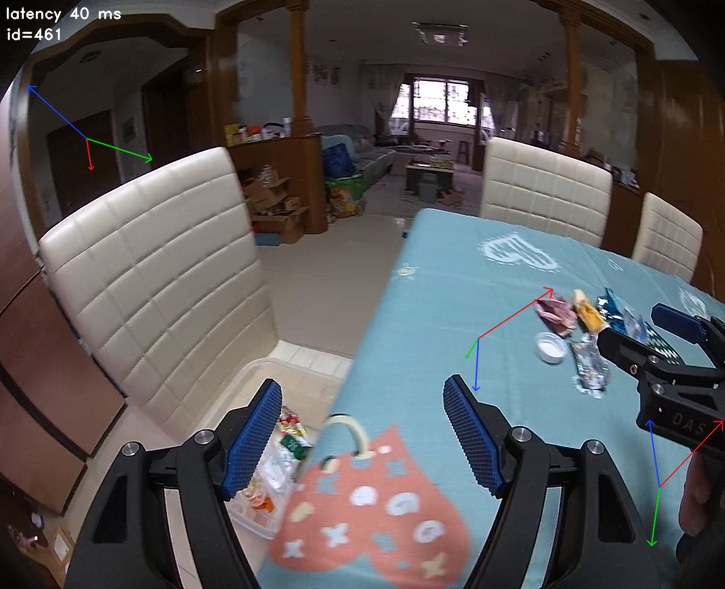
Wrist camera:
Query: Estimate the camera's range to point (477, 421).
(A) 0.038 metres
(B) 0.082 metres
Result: (B)
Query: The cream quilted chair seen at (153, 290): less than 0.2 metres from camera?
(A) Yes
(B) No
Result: (B)
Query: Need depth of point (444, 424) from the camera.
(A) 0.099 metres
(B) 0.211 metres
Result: (B)
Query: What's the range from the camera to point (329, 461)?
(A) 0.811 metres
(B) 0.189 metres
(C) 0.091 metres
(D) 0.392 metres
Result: (B)
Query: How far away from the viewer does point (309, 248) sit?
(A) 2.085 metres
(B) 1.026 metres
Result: (A)
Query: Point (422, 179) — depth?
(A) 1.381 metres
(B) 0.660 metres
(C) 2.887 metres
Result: (C)
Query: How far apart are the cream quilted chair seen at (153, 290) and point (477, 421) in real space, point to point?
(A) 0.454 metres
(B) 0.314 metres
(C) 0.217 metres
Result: (A)
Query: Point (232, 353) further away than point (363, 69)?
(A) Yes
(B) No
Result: (B)
